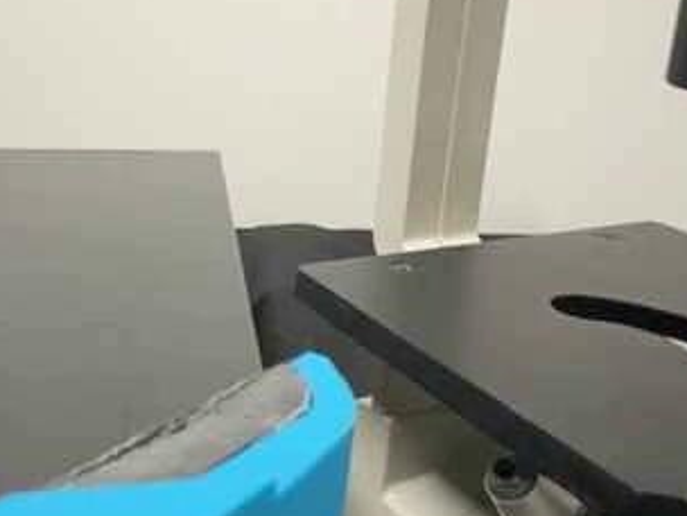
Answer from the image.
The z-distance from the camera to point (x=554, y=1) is 93.0 cm.
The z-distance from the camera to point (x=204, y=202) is 59.8 cm.
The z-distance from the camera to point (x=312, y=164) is 93.7 cm.
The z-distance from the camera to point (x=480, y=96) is 46.5 cm.
